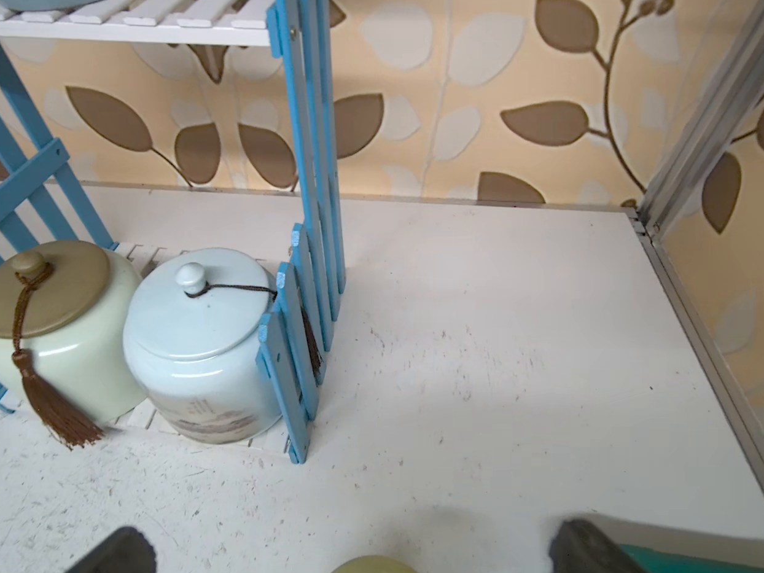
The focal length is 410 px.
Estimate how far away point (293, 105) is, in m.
0.235
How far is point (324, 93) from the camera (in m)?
0.299
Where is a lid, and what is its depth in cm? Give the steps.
Location: (66, 295)
Endpoints: (25, 252), (56, 329)
Size in the image = √((56 − 25)² + (329 − 252)²) = 83 px
Physical size ≈ 5.9 cm
Depth = focal length × physical size ÷ size in the image = 410 × 5.9 ÷ 83 = 29.1 cm
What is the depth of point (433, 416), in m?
0.381
